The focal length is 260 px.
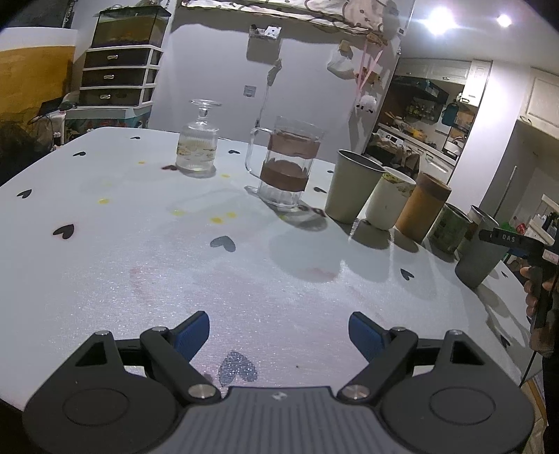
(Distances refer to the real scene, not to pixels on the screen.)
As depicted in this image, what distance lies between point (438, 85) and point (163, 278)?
327.7cm

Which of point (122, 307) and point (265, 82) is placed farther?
point (265, 82)

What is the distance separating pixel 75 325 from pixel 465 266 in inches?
20.78

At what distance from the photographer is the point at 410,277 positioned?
0.337 m

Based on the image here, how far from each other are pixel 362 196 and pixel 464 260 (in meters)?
0.220

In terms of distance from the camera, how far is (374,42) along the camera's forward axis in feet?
2.903

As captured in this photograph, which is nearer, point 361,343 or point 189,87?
point 361,343

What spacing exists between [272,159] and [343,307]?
9.16 inches

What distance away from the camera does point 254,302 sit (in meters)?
0.226

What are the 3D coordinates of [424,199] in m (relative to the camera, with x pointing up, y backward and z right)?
(0.097, -0.406, 0.259)

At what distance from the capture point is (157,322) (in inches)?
7.07

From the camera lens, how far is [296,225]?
36.1 cm

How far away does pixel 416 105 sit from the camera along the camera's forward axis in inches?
108.31

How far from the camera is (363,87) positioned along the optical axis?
41.47 inches

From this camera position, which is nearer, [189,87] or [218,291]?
[218,291]

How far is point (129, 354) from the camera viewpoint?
0.083 meters

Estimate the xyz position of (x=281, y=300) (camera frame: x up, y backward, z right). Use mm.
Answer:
(-43, -237, 2)

